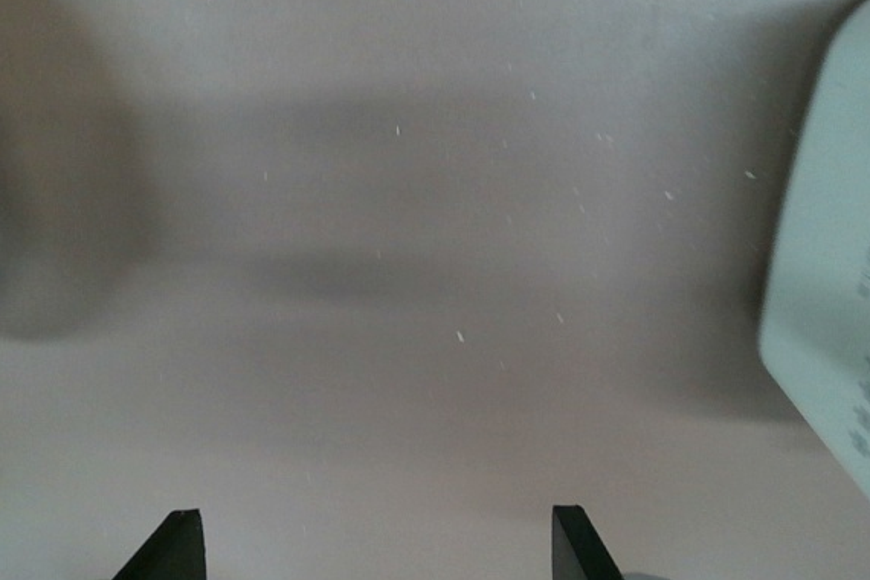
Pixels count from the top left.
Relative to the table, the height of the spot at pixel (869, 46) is 5.7 cm.
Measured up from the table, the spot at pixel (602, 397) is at 0.0 cm.
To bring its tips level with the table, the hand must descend 27.0 cm.
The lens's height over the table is 39.7 cm.
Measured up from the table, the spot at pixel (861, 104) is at 7.2 cm.
